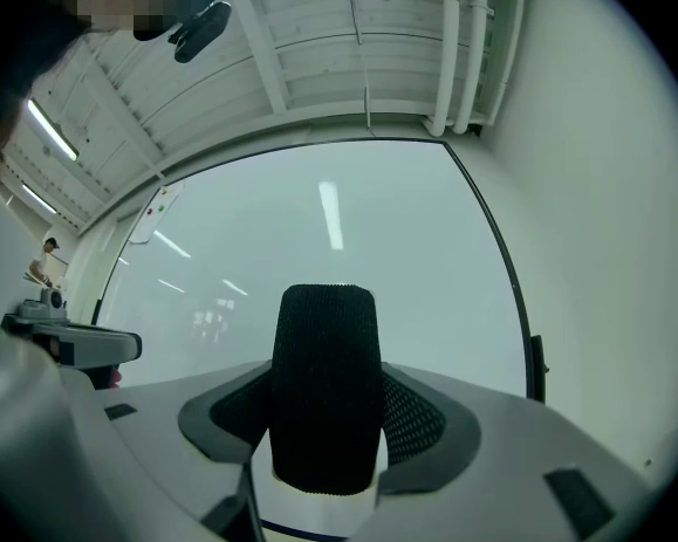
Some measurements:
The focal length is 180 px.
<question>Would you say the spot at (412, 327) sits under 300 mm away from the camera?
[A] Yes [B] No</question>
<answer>[A]</answer>
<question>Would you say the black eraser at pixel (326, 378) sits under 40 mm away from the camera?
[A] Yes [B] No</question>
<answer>[B]</answer>
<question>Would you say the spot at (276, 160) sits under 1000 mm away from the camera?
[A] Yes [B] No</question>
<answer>[A]</answer>
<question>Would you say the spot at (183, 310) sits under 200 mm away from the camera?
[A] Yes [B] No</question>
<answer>[B]</answer>
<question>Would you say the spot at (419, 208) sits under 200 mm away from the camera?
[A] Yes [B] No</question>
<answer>[B]</answer>
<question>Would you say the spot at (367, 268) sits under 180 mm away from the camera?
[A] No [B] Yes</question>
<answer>[A]</answer>
